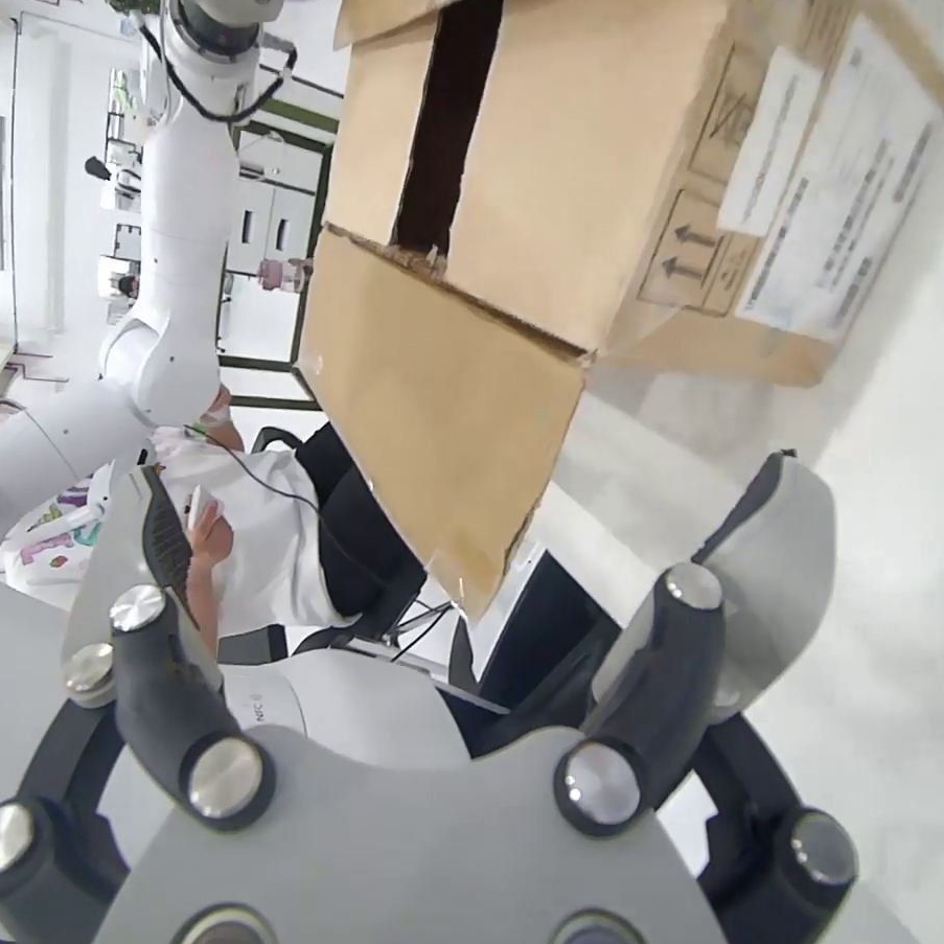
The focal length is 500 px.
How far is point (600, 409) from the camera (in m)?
0.357
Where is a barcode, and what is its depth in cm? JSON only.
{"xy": [801, 190], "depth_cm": 16.4}
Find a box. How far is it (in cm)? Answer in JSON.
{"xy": [657, 144], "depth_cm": 13.7}
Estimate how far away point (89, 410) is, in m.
0.515
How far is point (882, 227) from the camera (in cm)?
19.6
